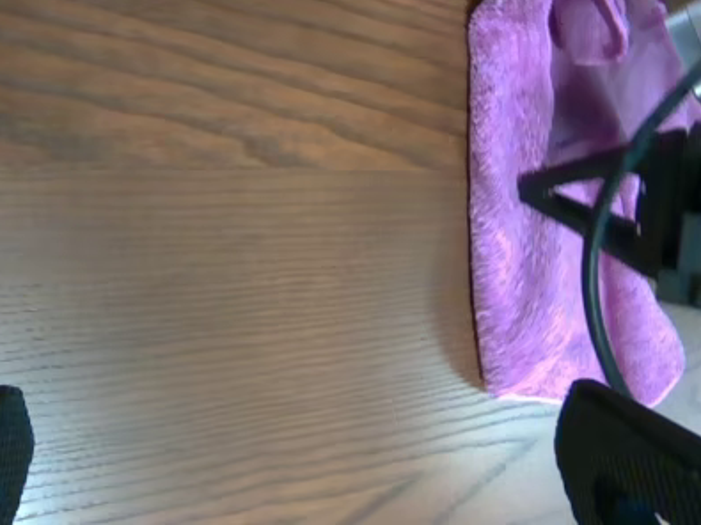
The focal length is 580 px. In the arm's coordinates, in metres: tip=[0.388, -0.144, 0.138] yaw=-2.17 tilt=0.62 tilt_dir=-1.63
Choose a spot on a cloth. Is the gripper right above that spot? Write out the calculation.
Cloth: at (513, 259)
Spot straight below the gripper: (79, 242)
Gap right in the picture ≈ 0.234 m
Gap up in the picture ≈ -0.031 m
Picture right, in the arm's axes = (cos(yaw), sin(yaw)) = (cos(-2.17), sin(-2.17)) = (-0.564, -0.826)
Picture up, in the arm's axes = (-sin(yaw), cos(yaw)) = (0.826, -0.564)
Move = gap right × picture right + gap up × picture up = 0.234 × (-0.564, -0.826) + (-0.031) × (0.826, -0.564) = (-0.158, -0.176) m
Goal = tip + move = (0.388, -0.144) + (-0.158, -0.176) = (0.230, -0.320) m
Distance to move = √((-0.158)² + (-0.176)²) = 0.237 m
Lined up (within 0.02 m)? 0.237 ≥ 0.02, so no
